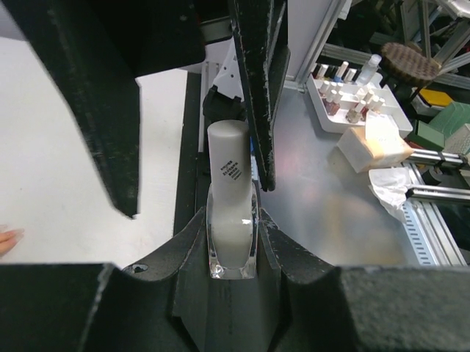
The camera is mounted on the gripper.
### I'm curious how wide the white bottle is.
around 0.8 inches

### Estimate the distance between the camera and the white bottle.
around 4.5 inches

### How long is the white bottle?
around 2.6 inches

